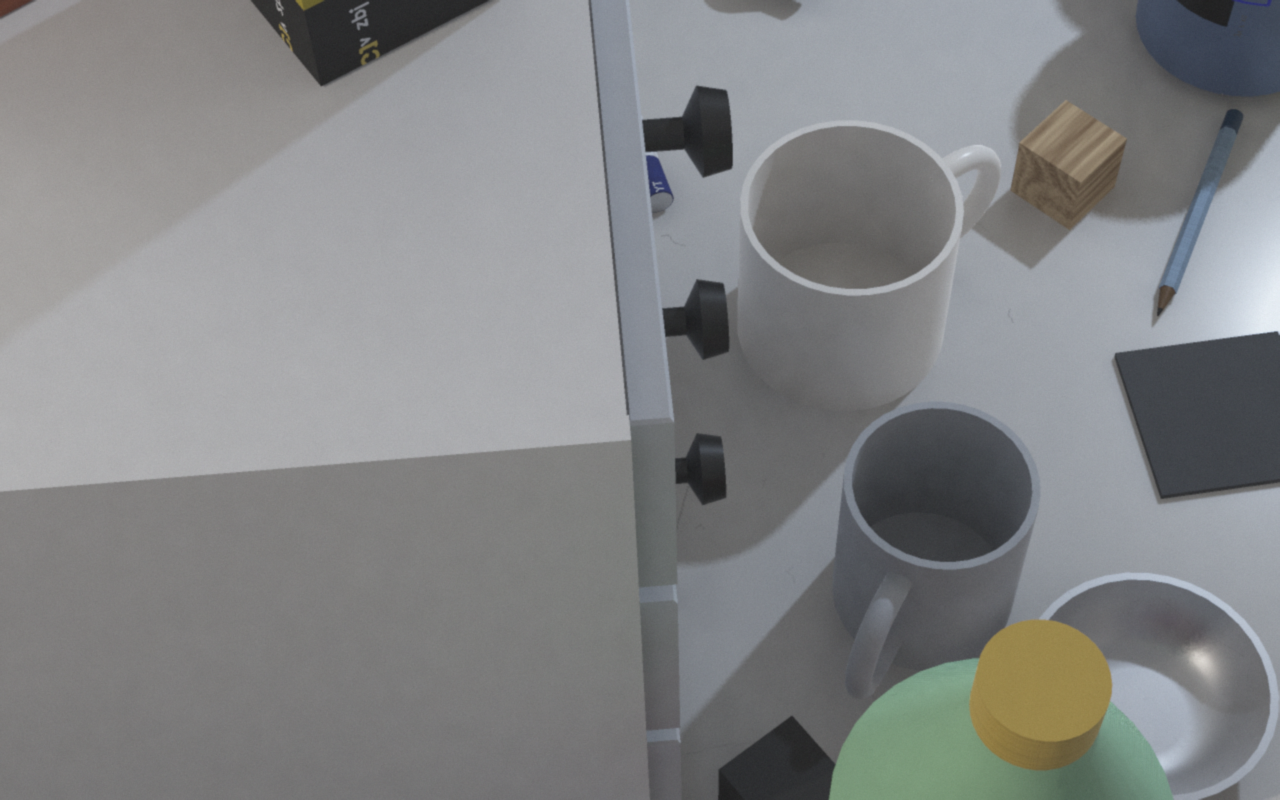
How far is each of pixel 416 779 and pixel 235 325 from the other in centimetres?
20.0

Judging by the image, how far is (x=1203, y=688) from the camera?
80.2 centimetres

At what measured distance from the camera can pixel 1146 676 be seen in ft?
2.646

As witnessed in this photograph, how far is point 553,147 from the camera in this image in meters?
0.570

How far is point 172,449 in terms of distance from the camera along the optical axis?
1.705 ft

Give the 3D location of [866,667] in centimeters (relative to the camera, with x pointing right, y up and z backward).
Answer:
(8.1, -9.5, -75.2)

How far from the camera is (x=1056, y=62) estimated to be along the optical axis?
0.983 meters

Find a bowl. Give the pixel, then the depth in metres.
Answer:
(1180, 674), 0.807 metres

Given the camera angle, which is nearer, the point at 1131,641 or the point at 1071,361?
the point at 1131,641

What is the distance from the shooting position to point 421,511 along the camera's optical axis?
0.538 metres

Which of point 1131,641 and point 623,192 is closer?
point 623,192

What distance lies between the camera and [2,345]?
53.8 cm

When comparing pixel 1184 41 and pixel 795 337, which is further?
pixel 1184 41

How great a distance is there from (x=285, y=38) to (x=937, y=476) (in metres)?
0.344

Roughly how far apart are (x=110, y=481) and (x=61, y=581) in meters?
0.052

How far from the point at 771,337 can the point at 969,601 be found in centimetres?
14.8

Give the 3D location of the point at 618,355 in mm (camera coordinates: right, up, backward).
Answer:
(-5, 11, -532)

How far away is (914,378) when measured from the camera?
2.885 feet

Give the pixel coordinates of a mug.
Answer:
(937, 513)
